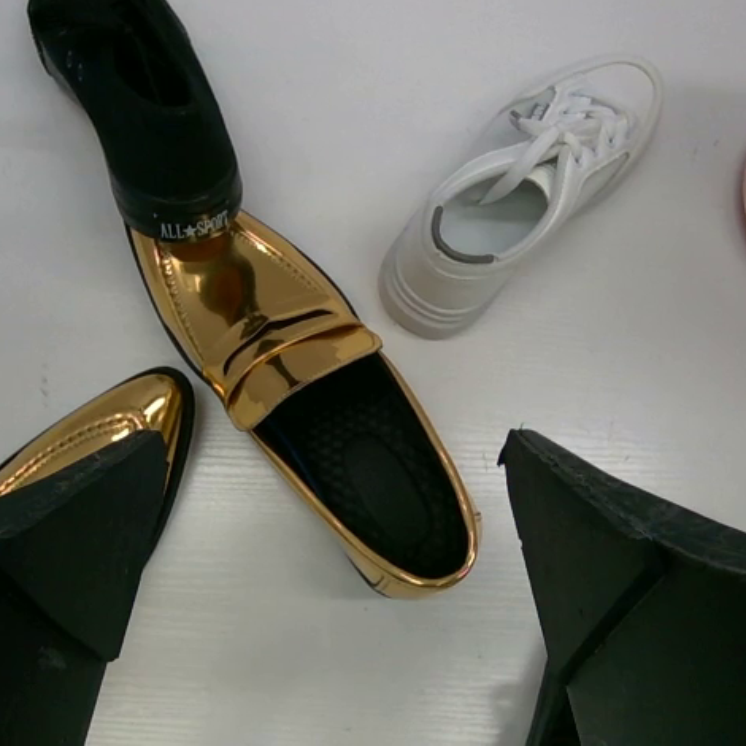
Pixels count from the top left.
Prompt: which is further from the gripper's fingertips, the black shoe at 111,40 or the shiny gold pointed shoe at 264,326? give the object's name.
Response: the black shoe

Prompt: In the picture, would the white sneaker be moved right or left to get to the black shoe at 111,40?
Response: left

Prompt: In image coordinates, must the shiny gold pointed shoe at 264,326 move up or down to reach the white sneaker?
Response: up

